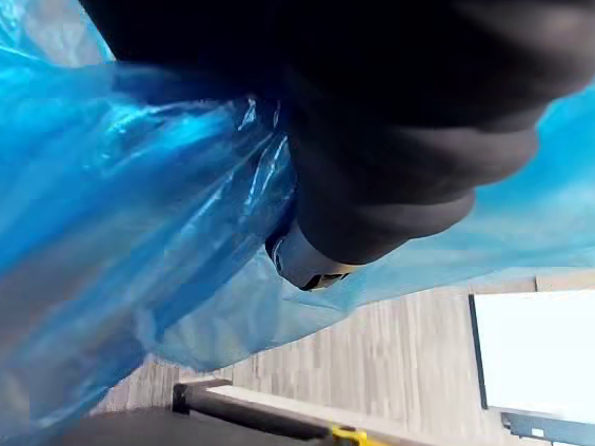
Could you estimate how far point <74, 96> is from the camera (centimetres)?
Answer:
9.9 cm.
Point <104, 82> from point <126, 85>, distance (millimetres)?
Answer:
7 mm.
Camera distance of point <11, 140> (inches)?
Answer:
4.4 in.
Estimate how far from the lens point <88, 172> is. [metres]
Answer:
0.114 m.
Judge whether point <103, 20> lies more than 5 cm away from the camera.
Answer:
Yes.
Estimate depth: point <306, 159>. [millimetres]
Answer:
76 mm.
